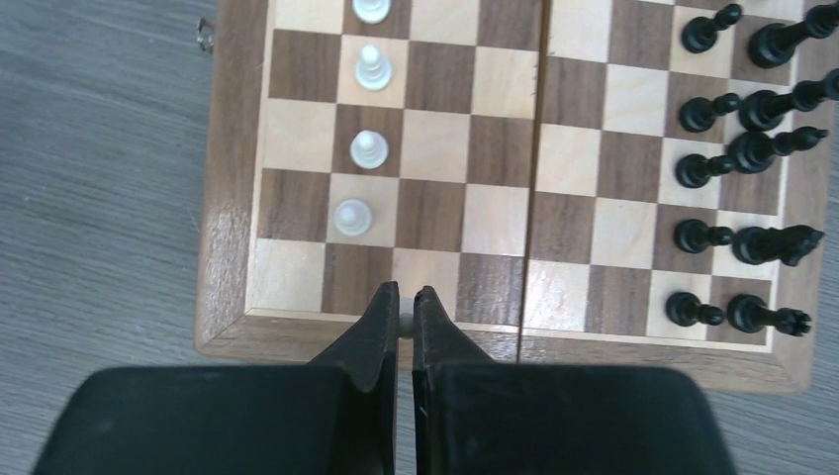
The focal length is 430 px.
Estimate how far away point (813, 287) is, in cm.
20.1
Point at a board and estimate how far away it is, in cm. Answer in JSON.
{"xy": [525, 197], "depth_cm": 19.1}
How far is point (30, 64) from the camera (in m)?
0.20
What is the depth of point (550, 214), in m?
0.19
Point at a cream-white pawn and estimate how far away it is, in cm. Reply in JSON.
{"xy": [374, 68], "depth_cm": 17.1}
